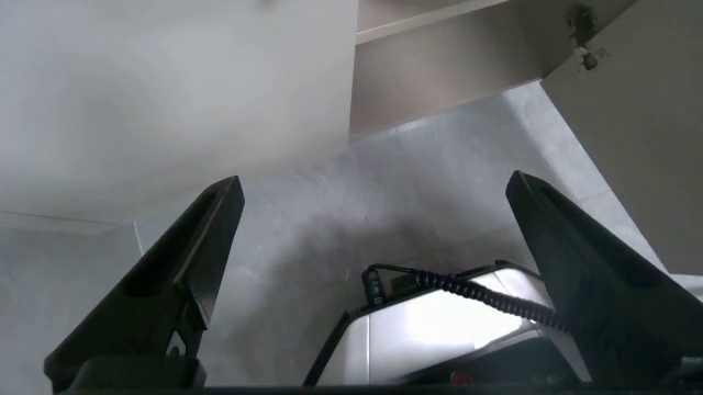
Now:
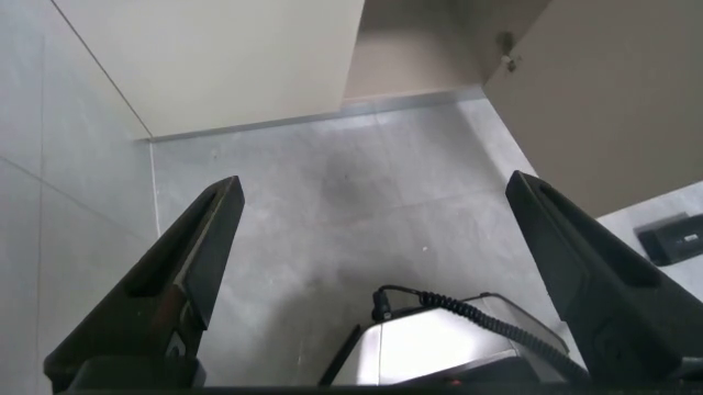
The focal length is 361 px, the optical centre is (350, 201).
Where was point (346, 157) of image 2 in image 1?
hidden
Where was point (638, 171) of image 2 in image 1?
out of view
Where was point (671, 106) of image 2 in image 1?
out of view
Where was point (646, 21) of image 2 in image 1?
out of view
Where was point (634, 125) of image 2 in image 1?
out of view
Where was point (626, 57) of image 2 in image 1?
out of view
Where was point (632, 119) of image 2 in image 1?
out of view
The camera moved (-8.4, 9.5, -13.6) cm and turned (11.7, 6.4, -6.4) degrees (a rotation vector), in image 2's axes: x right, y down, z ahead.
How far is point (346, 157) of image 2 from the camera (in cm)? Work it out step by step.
Same point in image 1: hidden, so can't triangulate
Depth ≈ 84.4 cm
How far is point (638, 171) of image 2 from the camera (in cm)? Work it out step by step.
Same point in image 1: out of view, so can't triangulate
Depth ≈ 59.7 cm
